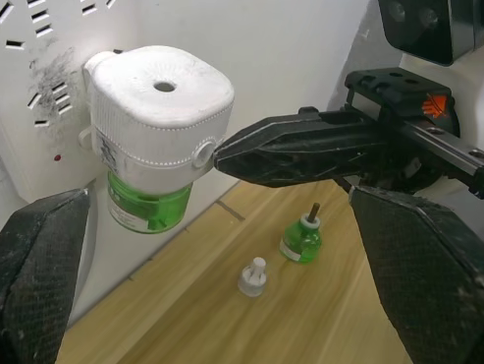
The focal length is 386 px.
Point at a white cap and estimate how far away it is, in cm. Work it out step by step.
Pixel: (251, 278)
Edge pixels: (242, 272), (266, 280)
Span in pixels = √((266 − 242)² + (280 − 272)²) = 25 px
Real span ≈ 2.5 cm
Distance = focal length × real span / span in pixels = 386 × 2.5 / 25 = 38.6 cm
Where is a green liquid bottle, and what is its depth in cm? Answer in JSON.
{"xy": [143, 208], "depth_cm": 17.2}
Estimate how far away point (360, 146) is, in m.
0.155
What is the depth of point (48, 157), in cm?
18.0
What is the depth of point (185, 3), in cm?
25.0
